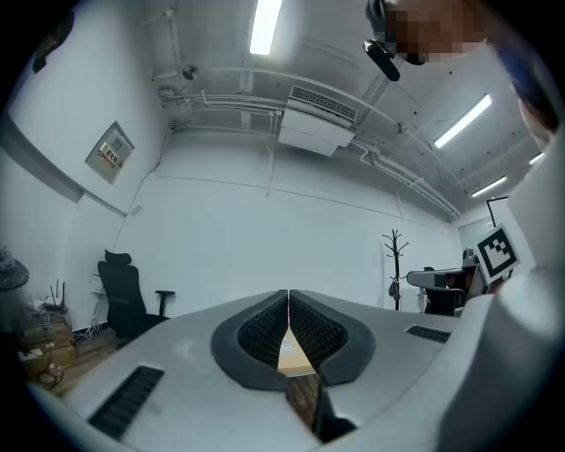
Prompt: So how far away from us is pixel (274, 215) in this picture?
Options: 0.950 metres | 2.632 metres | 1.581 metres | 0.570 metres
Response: 1.581 metres

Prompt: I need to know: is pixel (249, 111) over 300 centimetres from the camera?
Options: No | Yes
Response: No

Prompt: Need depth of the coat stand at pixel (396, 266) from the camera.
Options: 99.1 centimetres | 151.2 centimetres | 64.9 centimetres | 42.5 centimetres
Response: 151.2 centimetres

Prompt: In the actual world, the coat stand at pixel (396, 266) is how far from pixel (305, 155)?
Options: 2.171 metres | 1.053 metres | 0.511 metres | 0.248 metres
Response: 2.171 metres

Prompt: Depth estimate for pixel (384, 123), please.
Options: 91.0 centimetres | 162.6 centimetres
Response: 162.6 centimetres

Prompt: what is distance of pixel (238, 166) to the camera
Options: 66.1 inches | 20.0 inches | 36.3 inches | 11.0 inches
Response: 66.1 inches

